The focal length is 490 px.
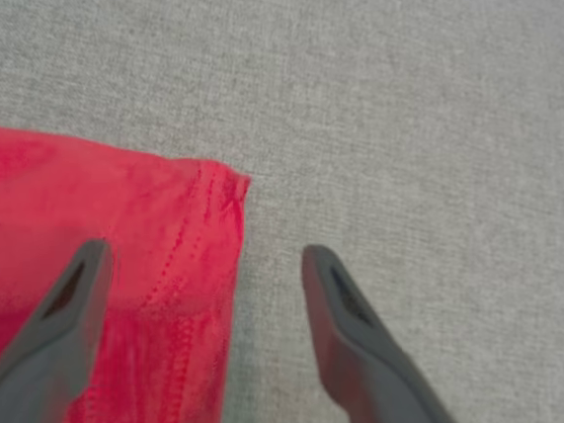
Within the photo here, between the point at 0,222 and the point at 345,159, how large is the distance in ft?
0.360

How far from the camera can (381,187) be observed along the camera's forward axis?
17.2 cm

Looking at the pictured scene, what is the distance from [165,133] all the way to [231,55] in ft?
0.123

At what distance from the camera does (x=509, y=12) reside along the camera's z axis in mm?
218

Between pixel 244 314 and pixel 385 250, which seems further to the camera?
pixel 385 250

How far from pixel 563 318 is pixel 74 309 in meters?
0.175

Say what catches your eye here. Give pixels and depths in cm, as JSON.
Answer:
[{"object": "red hem", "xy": [212, 206], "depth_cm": 14.6}]

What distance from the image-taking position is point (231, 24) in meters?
0.168

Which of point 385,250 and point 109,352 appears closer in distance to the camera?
point 109,352

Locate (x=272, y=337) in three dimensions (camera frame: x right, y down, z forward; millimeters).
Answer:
(-3, 38, 145)

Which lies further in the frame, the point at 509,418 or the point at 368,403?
the point at 509,418

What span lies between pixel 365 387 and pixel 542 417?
13.1cm

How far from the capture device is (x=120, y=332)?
126 millimetres

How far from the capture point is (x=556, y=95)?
0.699ft

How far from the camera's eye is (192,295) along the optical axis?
136 mm

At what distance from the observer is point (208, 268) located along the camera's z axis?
0.140 metres

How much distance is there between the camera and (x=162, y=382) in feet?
0.423

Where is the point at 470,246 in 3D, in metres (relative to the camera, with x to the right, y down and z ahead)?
(0.065, 0.012, 0.179)
